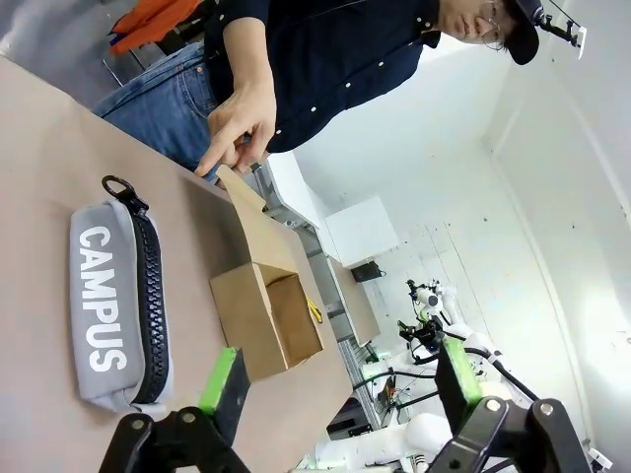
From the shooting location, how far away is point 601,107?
4.941 feet

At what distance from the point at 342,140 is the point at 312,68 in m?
2.140

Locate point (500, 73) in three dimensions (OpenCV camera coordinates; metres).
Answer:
(1.429, -1.306, 2.301)

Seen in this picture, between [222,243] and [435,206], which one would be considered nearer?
[222,243]

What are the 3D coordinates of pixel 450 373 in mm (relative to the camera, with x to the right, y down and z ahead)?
(48, 47, 115)

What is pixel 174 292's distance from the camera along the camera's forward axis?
1.575 ft

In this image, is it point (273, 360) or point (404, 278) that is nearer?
point (273, 360)

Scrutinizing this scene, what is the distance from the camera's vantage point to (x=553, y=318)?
301.0cm

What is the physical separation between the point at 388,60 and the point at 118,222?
2.094ft

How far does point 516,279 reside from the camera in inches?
124.71

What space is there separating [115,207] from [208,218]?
356mm

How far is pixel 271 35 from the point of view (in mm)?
620

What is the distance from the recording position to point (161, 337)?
0.288 m

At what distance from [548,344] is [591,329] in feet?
2.017

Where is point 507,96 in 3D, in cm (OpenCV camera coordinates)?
(157.2, -119.9, 247.8)

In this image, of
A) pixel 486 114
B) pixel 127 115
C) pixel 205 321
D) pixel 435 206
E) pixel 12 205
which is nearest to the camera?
pixel 12 205

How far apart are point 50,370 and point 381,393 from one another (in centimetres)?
212.0

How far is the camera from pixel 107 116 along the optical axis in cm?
67.9

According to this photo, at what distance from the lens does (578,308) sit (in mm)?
2619

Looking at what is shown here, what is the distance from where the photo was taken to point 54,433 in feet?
0.695

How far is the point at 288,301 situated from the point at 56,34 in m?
1.994

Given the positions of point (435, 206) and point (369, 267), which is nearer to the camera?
point (369, 267)

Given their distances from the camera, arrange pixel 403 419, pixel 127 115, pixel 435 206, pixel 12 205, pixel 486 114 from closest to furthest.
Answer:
pixel 12 205 → pixel 127 115 → pixel 403 419 → pixel 486 114 → pixel 435 206
